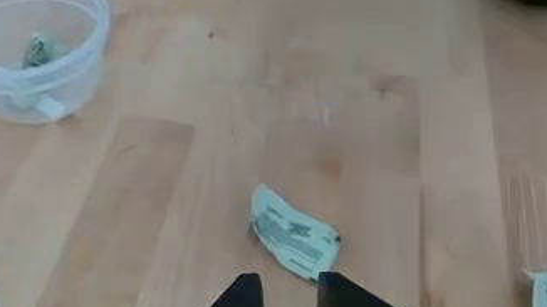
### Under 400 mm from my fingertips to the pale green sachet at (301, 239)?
Yes

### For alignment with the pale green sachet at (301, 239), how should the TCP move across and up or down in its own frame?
Right 24 mm / down 66 mm

